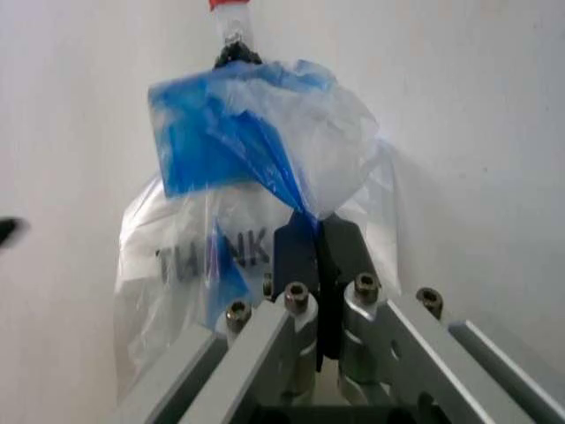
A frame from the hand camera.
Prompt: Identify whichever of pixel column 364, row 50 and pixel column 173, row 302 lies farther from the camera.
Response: I think pixel column 173, row 302.

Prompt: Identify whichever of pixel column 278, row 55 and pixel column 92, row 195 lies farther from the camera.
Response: I think pixel column 92, row 195.

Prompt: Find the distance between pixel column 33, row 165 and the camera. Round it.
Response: 20 inches.

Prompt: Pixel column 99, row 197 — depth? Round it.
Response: I'd say 18 inches.

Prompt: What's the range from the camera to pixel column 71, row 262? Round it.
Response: Roughly 20 inches from the viewpoint.

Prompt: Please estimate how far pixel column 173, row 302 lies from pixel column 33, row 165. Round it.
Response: 16 inches

